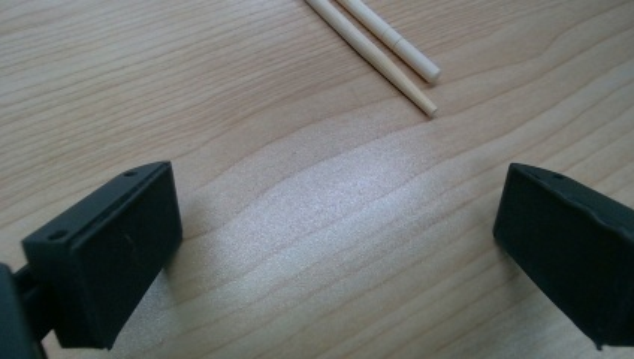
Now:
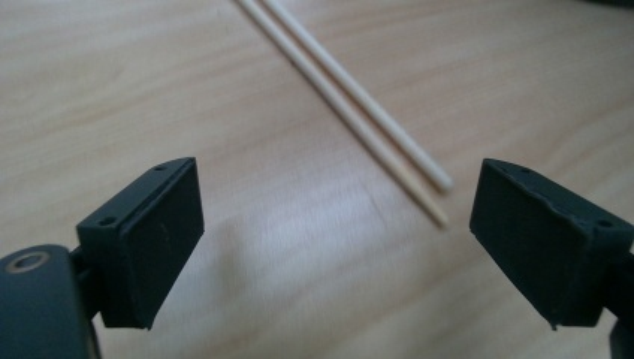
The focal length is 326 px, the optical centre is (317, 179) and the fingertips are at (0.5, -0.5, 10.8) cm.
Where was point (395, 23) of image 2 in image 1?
out of view
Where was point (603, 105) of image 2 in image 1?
[603, 1]
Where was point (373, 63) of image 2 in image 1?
out of view
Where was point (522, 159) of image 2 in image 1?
[515, 52]
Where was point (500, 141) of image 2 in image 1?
[491, 35]
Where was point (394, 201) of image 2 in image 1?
[377, 94]
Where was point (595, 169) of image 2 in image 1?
[596, 63]
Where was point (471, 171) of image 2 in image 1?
[461, 63]
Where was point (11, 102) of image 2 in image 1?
out of view
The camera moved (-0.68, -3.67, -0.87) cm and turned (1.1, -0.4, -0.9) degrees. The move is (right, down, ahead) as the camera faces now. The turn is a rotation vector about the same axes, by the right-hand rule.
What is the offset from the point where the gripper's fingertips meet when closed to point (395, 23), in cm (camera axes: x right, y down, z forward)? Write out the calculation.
In image 1: out of view, so can't triangulate
Depth: about 16.2 cm
Right of the camera = (x - centre x) * depth / focal length = (395 - 317) * 16.2 / 326 = 3.9 cm
Down from the camera = (y - centre y) * depth / focal length = (23 - 179) * 16.2 / 326 = -7.8 cm
From the fingertips = (right, down, depth) - fingertips = (3.9, -7.8, 16.2) - (0.5, -0.5, 10.8) = (3.4, -7.3, 5.4) cm
Between the fingers? no
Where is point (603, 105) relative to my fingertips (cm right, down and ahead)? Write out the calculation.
In image 1: (603, 1)
Lens distortion: small
Without the rotation = (603, 1) rotated by (-1.1, 0.4, 0.9) degrees = (607, 12)
Parallax in y = 12 - 105 = -93 px
Pixels from centre = 12 - 179 = -167 px
Depth = (focal length * move down - pixels from centre * move ahead) / parallax = (326 * (-3.67) - (-167) * (-0.87)) / (-93) = (-1196.42 - 145.29) / (-93) = -1341.71 / (-93) = 14.4 cm
Right of the camera: about 12.8 cm
Down from the camera: about -3.3 cm
From the fingertips = (right, down, depth) - fingertips = (12.8, -3.3, 14.4) - (0.5, -0.5, 10.8) = (12.3, -2.8, 3.6) cm
Between the fingers? no
